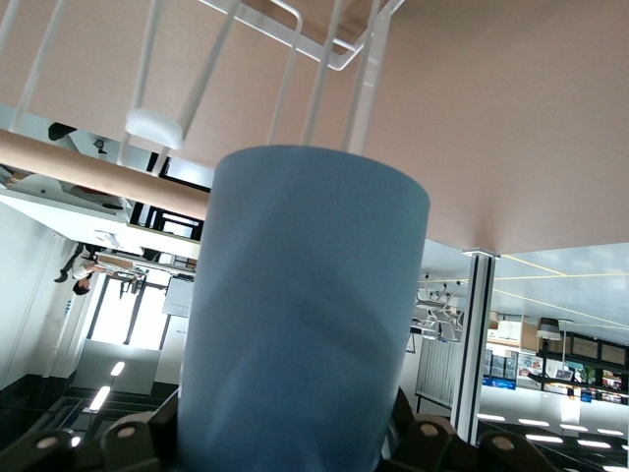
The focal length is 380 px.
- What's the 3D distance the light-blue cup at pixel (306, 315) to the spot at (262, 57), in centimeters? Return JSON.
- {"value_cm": 28.7}
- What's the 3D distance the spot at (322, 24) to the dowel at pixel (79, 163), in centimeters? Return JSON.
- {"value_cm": 19.3}
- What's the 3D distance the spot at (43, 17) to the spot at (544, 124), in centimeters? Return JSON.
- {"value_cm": 45.3}
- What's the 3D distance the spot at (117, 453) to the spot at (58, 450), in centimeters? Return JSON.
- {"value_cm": 1.6}
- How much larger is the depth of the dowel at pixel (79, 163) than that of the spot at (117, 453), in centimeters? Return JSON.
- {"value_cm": 6.7}
